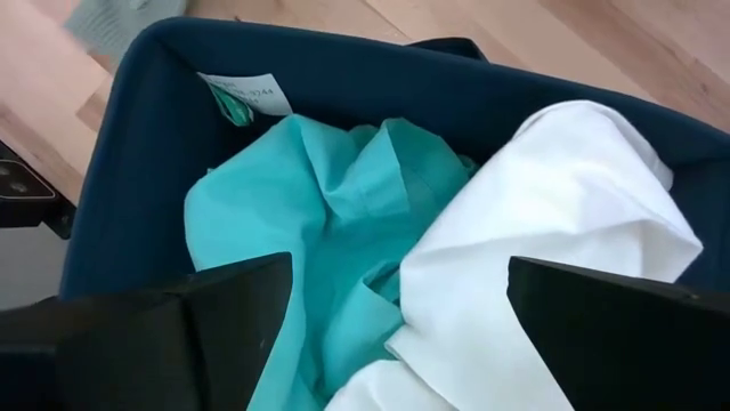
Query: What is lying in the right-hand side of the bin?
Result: A white cloth
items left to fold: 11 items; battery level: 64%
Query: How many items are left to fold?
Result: There are 11 items left to fold.
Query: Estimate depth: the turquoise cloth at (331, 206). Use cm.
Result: 19.1
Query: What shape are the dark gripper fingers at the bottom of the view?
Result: They look like wedges that taper toward the bottom.
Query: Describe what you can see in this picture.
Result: Two dark gripper fingers are above a navy fabric bin holding a turquoise cloth and a white cloth, on a light wood-look surface.
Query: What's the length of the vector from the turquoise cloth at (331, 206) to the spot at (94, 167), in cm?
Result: 10.5
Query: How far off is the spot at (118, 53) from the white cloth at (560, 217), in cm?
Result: 34.0
